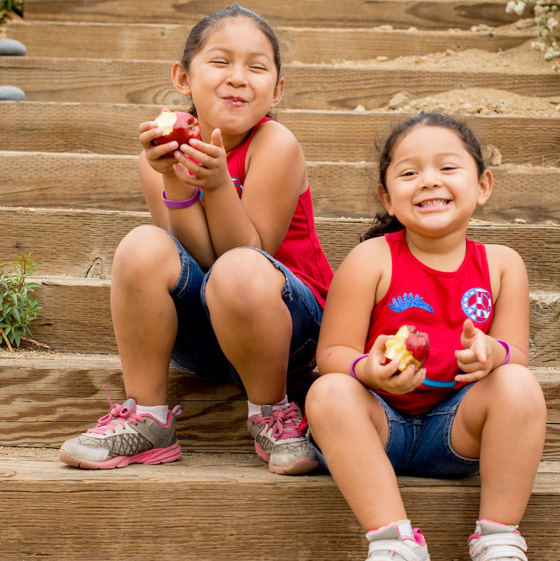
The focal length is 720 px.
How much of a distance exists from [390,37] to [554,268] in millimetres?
1959

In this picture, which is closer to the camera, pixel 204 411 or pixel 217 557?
pixel 217 557

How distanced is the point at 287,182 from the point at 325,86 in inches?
67.5

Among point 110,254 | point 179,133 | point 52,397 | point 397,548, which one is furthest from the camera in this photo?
point 110,254

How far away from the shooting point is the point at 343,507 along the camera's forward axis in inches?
58.1

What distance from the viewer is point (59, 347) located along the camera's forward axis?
2.11 meters

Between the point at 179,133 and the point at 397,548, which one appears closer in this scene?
the point at 397,548

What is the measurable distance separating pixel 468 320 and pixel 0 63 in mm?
2886

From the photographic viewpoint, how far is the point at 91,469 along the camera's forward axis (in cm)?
158

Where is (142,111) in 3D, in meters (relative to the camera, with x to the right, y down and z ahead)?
(-0.55, -0.68, 2.97)

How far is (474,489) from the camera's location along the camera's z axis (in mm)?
1486

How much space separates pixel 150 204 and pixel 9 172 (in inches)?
42.3

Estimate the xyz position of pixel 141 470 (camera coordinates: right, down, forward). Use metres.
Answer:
(-0.30, 0.42, 1.58)

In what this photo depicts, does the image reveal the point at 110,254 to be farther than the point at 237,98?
Yes

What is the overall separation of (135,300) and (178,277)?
0.11 m

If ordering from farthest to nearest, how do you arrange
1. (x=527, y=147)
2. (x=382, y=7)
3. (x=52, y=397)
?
(x=382, y=7), (x=527, y=147), (x=52, y=397)

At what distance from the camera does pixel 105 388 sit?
187 cm

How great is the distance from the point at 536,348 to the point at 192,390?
994mm

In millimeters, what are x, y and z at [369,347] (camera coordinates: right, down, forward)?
(202, 153, 1619)

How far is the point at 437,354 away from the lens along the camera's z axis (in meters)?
1.54

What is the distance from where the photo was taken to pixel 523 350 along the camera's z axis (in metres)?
1.55

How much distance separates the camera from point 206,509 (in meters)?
1.49

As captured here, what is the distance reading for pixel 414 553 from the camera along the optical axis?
4.23ft
